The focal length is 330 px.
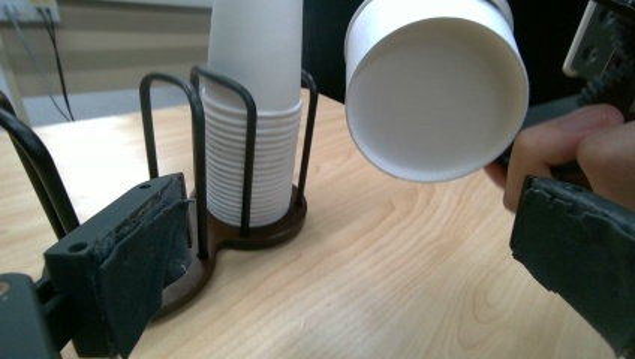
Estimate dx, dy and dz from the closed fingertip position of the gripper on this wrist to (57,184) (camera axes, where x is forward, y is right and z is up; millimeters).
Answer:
(29, -124, 5)

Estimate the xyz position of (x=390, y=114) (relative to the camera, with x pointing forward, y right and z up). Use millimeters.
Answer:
(106, 24, 21)

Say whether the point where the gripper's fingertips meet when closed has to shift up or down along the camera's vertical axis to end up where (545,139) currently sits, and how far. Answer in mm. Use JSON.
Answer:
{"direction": "up", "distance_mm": 23}

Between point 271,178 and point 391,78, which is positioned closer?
point 391,78

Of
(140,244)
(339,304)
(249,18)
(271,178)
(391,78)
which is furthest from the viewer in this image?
(271,178)

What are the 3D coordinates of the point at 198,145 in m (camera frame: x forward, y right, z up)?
(0.193, -0.071, 0.020)

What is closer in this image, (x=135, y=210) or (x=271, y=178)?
(x=135, y=210)

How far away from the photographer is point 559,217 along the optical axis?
0.08m

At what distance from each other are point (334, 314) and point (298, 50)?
186mm

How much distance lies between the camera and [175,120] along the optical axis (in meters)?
0.45

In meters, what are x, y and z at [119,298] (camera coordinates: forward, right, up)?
(0.060, -0.037, -0.022)

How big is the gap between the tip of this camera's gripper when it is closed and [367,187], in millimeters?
267

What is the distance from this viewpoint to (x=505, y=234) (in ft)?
1.11

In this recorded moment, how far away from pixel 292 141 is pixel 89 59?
1404 millimetres

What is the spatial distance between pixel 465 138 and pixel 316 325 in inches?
6.35

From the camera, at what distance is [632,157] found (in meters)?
0.10

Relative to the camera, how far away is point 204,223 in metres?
0.22

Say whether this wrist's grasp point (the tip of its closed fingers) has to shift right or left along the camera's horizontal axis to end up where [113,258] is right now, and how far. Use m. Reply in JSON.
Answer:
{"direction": "left", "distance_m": 0.046}

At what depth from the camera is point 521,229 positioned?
8.7 centimetres

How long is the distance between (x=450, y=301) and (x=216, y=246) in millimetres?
185

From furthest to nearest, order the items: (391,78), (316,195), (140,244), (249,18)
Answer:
1. (316,195)
2. (249,18)
3. (391,78)
4. (140,244)

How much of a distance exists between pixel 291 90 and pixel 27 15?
1367 mm

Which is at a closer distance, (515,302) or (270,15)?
(270,15)

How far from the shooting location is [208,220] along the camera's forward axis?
270mm

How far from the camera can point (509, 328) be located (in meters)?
0.24

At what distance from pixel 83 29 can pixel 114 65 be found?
0.525ft

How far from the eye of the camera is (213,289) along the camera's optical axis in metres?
0.23
